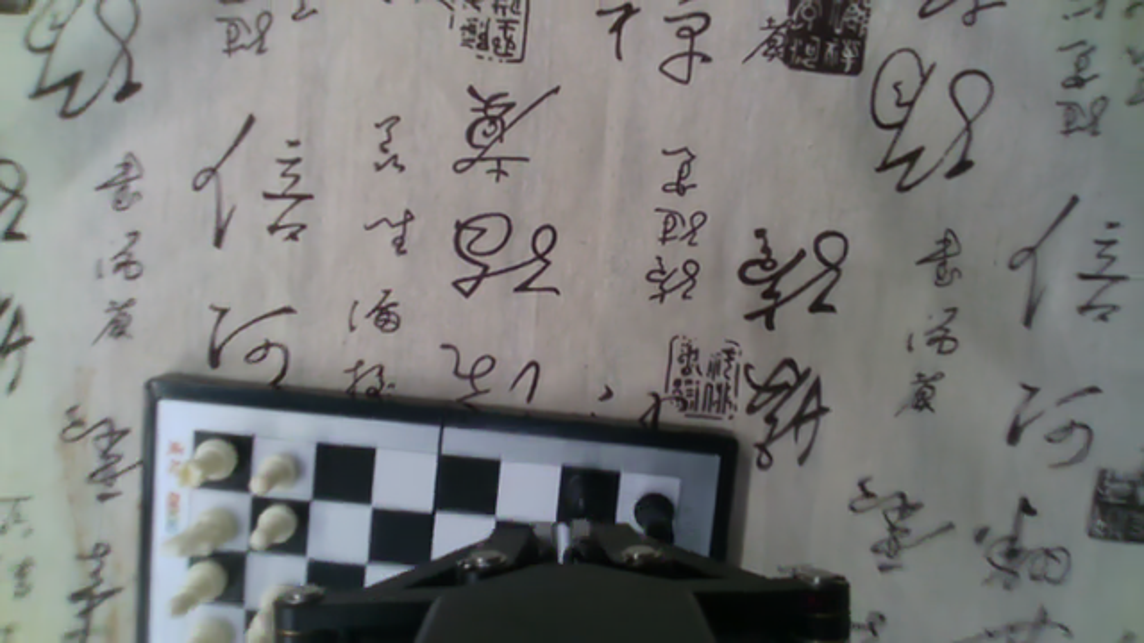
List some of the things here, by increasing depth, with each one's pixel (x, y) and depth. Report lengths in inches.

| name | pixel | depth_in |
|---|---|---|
| white chess piece | [213, 459] | 11.5 |
| white chess piece | [211, 527] | 11.6 |
| white chess piece | [277, 470] | 11.6 |
| white chess piece | [277, 522] | 11.7 |
| black chess piece | [655, 513] | 11.7 |
| white chess piece | [204, 581] | 11.7 |
| black and white chessboard | [378, 492] | 11.8 |

